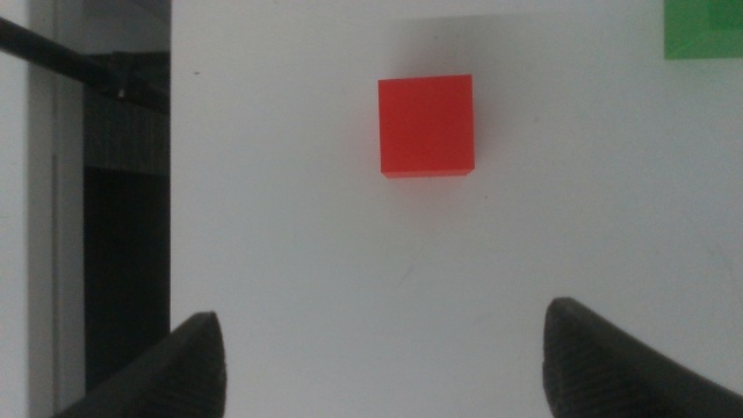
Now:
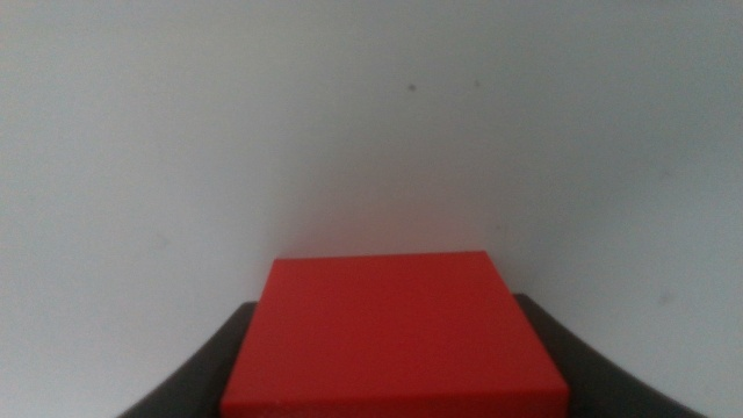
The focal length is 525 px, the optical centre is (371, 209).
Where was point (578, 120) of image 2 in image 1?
[497, 66]
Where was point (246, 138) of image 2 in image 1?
[376, 74]
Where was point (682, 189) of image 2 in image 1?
[541, 92]
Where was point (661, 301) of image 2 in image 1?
[539, 139]
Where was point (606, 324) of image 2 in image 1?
[517, 149]
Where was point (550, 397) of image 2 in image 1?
on the gripper
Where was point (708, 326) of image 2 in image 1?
[562, 151]
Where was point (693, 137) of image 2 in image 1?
[543, 72]
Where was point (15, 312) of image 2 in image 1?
[283, 140]
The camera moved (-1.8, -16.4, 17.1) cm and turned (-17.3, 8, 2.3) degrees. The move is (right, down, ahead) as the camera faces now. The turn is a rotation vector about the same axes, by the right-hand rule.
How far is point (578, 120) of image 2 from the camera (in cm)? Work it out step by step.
In image 1: (497, 66)
Lens distortion: small
Corrected for the turn = (497, 66) rotated by (17.3, -8, -2.3) degrees = (423, -124)
Parallax in y = -124 - 120 = -244 px
Pixels from centre = -124 - 209 = -333 px
Depth = (focal length · move down - pixels from centre · move ahead) / parallax = (525 · (-16.4) - (-333) · 17.1) / (-244) = (-8610 - (-5694.3)) / (-244) = -2915.7 / (-244) = 11.9 cm
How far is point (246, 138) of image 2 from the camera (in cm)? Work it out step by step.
In image 1: (376, 74)
Lens distortion: small
Corrected for the turn = (376, 74) rotated by (17.3, -8, -2.3) degrees = (287, -117)
Parallax in y = -117 - 138 = -255 px
Pixels from centre = -117 - 209 = -326 px
Depth = (focal length · move down - pixels from centre · move ahead) / parallax = (525 · (-16.4) - (-326) · 17.1) / (-255) = (-8610 - (-5574.6)) / (-255) = -3035.4 / (-255) = 11.9 cm
